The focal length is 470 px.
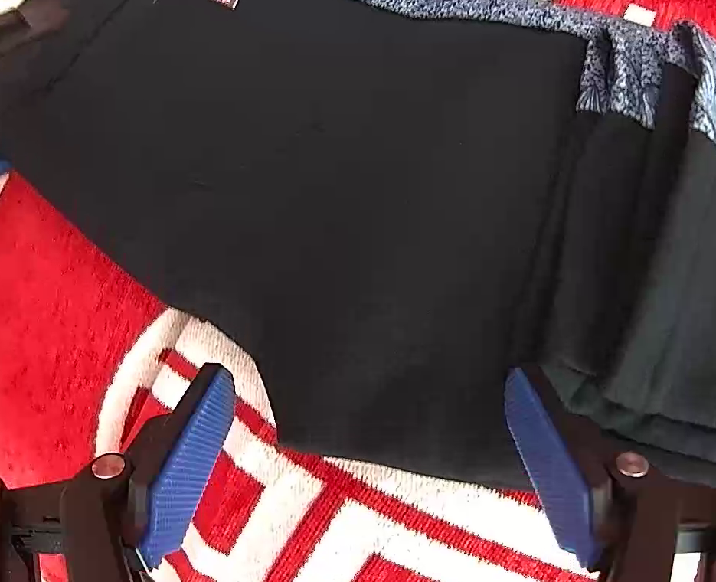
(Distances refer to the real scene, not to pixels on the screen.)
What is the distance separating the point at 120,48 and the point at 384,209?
179 millimetres

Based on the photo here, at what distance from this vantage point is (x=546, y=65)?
0.595 feet

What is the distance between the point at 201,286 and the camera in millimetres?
186

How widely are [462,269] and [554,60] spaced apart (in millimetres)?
107

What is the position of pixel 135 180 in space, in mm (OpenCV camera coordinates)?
(-104, -49, 198)

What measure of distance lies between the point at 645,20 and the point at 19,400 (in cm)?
40.4

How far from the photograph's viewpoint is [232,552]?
18.6 cm

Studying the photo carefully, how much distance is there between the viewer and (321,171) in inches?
7.43

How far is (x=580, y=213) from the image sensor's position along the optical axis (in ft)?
0.53

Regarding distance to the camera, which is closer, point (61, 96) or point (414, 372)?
point (414, 372)

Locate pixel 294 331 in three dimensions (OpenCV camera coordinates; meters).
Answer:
(-0.024, 0.015, 0.176)

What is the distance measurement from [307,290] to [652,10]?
0.782ft

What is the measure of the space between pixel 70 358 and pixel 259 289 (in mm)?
121

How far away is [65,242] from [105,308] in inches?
1.76

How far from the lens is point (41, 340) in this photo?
21.3 cm

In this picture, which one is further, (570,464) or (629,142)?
(629,142)

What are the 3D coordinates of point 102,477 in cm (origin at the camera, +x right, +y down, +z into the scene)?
(-4.6, 3.5, 7.3)

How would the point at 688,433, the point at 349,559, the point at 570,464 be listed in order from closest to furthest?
the point at 570,464 < the point at 688,433 < the point at 349,559

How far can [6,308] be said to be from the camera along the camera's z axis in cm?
21.4

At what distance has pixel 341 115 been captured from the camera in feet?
0.64

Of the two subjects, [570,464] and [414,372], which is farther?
[414,372]

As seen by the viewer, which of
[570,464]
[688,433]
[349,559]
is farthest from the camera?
[349,559]

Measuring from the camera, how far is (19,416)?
0.21 m
